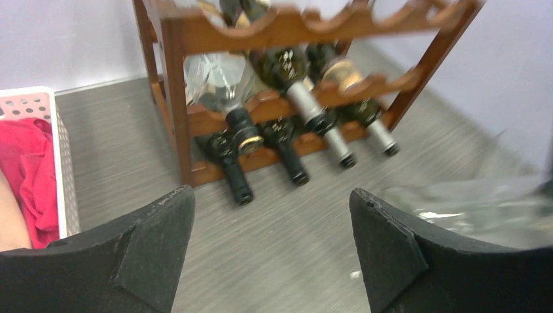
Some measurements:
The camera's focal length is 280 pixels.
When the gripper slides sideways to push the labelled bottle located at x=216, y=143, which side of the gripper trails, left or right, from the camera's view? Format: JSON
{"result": "right"}
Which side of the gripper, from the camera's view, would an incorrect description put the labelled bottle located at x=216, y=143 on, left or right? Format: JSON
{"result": "right"}
